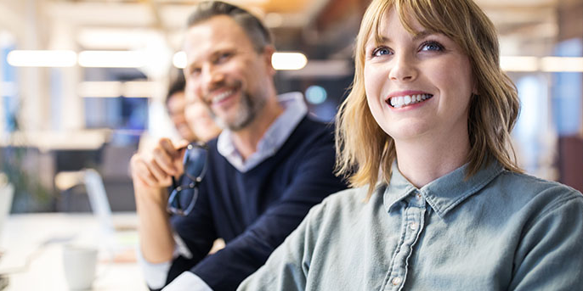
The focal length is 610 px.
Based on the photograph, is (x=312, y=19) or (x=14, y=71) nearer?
(x=14, y=71)

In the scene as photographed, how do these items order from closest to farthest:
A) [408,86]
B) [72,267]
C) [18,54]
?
[408,86] < [72,267] < [18,54]

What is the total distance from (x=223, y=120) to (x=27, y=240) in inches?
52.8

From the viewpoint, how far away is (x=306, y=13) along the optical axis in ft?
43.1

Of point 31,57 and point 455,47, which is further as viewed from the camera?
point 31,57

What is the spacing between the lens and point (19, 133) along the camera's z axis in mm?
6389

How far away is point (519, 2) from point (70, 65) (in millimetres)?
8785

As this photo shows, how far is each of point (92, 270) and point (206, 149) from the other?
0.51 metres

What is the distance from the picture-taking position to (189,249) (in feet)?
5.88

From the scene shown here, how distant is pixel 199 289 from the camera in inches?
51.6

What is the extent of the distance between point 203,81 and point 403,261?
939 millimetres

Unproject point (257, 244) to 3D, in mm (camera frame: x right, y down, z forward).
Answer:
(-78, 230, 1403)

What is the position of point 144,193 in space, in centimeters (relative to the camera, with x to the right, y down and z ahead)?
(-40, 13, 165)

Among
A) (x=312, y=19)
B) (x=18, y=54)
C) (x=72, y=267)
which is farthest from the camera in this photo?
(x=312, y=19)

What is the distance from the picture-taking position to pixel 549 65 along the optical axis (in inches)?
204

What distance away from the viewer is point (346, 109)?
4.14 feet

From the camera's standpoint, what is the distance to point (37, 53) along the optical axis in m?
9.77

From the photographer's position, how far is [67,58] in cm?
1015

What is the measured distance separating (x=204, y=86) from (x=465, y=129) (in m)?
0.88

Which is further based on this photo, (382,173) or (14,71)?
(14,71)

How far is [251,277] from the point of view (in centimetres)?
122

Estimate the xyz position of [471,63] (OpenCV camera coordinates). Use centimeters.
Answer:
(31, -14, 106)

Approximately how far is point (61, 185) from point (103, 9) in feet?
11.3
